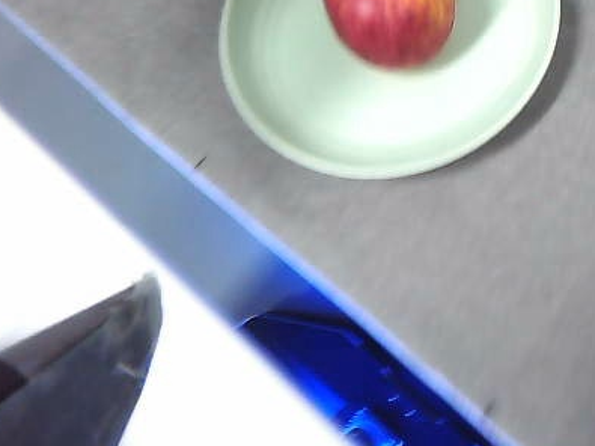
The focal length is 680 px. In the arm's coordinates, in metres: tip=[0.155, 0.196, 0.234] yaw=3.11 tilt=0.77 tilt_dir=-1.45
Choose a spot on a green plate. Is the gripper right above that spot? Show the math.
Green plate: at (338, 115)
Where the gripper would land: (457, 388)
Offset right in the picture ≈ -0.067 m
Offset up in the picture ≈ 0.153 m
Picture right, in the arm's axes = (cos(yaw), sin(yaw)) = (cos(3.11), sin(3.11)) = (-1.000, 0.032)
Picture up, in the arm's axes = (-sin(yaw), cos(yaw)) = (-0.032, -1.000)
Move = offset right × picture right + offset up × picture up = -0.067 × (-1.000, 0.032) + 0.153 × (-0.032, -1.000) = (0.062, -0.155) m
New position = tip + move = (0.155, 0.196) + (0.062, -0.155) = (0.217, 0.041) m
Length of the move = √(0.062² + (-0.155)²) = 0.167 m
Lined up (within 0.02 m)? 0.167 ≥ 0.02, so no
